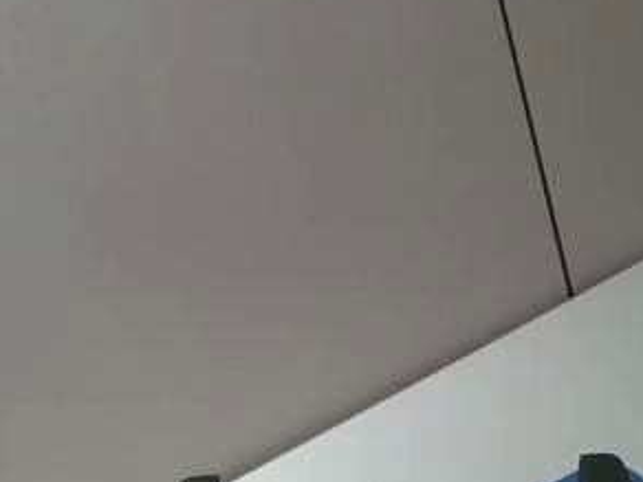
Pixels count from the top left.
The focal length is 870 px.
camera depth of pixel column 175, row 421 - 54cm
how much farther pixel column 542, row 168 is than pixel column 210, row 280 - 8cm
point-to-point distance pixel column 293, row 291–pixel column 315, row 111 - 12cm
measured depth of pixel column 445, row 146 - 59cm
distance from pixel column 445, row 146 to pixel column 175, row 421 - 25cm
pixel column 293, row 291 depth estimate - 56cm
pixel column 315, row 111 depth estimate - 55cm
